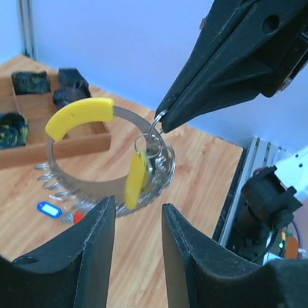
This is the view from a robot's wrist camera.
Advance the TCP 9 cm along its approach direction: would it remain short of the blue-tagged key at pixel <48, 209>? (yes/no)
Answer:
yes
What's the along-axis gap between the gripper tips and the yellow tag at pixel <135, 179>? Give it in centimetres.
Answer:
3.5
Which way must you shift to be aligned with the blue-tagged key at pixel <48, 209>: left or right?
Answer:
left
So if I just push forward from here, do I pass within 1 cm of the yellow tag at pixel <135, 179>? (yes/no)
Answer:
no
